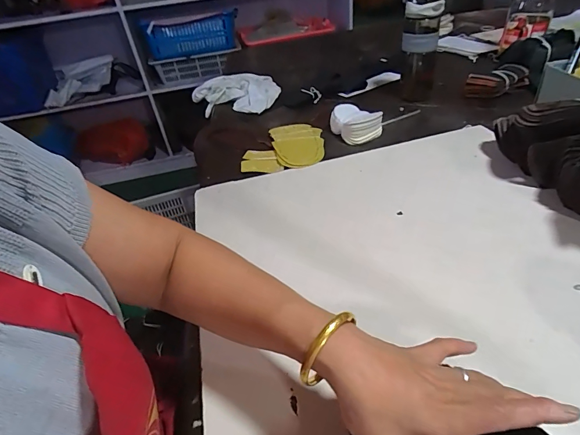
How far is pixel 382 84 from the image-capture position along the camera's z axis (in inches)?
40.68

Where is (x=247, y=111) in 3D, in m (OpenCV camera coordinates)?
(-0.110, -0.274, 0.950)

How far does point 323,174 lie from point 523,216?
32.2 cm

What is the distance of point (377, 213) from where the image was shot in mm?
565

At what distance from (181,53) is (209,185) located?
5.430 feet

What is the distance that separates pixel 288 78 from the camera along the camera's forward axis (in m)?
1.175

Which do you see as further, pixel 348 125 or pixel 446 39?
pixel 446 39

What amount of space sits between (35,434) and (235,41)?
7.232 feet

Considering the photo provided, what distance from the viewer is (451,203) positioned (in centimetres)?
55.4

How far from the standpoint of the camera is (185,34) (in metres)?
1.990

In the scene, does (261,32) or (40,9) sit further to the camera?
(261,32)

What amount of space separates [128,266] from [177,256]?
0.046m

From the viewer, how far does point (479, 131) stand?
2.344 feet

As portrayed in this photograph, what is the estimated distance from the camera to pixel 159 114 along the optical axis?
2210mm

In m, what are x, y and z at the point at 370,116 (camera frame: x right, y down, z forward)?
(0.166, -0.208, 0.752)

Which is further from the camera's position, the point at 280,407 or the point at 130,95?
the point at 130,95

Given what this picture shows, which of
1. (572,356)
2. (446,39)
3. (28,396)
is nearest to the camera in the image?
(28,396)

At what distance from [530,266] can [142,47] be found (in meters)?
2.207

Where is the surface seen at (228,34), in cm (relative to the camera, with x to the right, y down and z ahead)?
(-34.2, -101.7, 204.6)

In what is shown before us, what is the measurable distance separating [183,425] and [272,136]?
1.885ft

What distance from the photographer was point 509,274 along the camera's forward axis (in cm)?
43.4

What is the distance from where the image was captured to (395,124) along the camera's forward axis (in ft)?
2.688

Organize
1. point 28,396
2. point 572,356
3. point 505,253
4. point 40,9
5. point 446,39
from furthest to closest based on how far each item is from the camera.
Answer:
point 40,9
point 446,39
point 505,253
point 572,356
point 28,396
